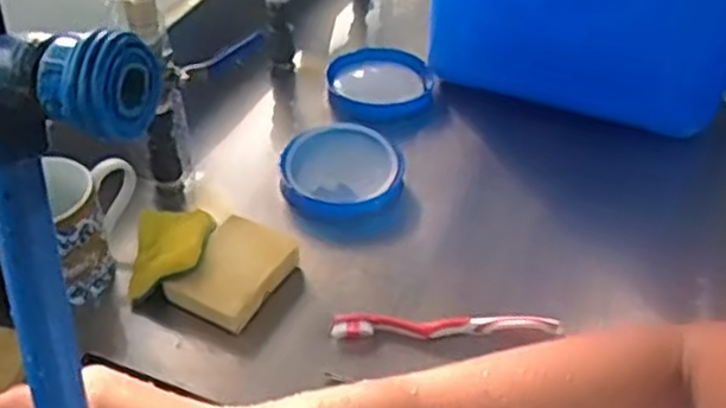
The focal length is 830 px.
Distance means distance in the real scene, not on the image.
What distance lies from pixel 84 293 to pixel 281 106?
39.7 cm

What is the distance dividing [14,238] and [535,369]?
9.43 inches

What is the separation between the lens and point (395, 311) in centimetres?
71.5

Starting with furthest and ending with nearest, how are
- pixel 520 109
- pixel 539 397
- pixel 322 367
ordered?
pixel 520 109 → pixel 322 367 → pixel 539 397

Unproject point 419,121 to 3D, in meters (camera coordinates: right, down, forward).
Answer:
(0.061, -0.090, 0.904)

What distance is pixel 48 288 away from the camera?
0.993ft

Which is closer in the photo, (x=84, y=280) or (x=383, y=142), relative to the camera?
(x=84, y=280)

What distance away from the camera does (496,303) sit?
72.1cm

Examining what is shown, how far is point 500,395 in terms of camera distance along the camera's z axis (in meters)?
0.391

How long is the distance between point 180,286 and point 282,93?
0.387m

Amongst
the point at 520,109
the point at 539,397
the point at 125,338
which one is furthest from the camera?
the point at 520,109

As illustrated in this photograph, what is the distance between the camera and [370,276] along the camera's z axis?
729mm

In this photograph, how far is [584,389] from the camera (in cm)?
38.1

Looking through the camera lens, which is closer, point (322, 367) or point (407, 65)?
point (322, 367)

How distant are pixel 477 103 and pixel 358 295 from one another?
321mm

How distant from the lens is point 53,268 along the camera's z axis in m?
0.302

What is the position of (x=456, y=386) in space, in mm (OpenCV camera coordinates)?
(44, 87, 399)

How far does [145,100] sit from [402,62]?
2.386 feet

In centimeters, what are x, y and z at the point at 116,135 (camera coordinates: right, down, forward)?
(-7.6, -2.1, 25.6)

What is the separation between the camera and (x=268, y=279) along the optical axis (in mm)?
701

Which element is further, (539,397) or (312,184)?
(312,184)

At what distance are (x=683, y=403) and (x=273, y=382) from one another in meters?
0.363

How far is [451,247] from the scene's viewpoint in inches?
30.19
